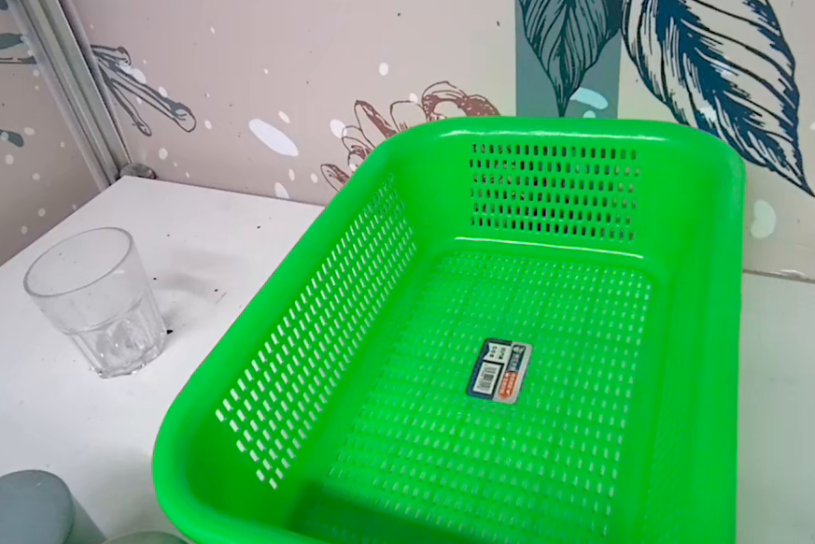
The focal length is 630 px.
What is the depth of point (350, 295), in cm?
45.3
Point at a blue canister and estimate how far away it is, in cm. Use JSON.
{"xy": [4, 542], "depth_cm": 29.5}
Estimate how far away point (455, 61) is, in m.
0.550
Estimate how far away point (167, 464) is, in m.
0.306
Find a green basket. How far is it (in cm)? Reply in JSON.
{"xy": [533, 526], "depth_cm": 35.0}
